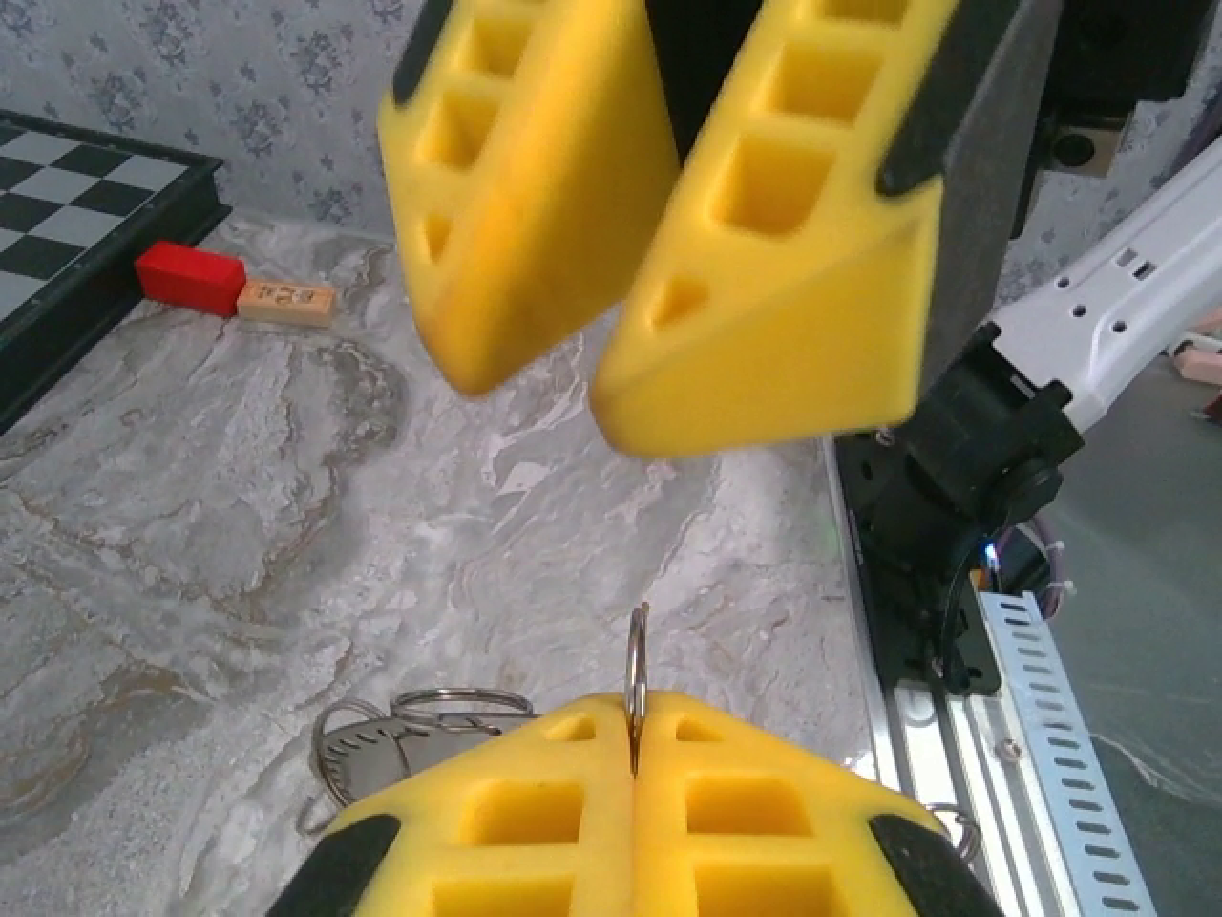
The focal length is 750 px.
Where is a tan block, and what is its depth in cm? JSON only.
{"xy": [287, 300], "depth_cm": 51.6}
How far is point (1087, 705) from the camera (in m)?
0.423
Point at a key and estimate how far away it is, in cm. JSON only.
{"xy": [390, 736], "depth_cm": 33.8}
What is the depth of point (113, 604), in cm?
36.2
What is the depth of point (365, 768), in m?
0.330
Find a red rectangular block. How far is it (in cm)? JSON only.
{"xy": [188, 276], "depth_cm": 49.5}
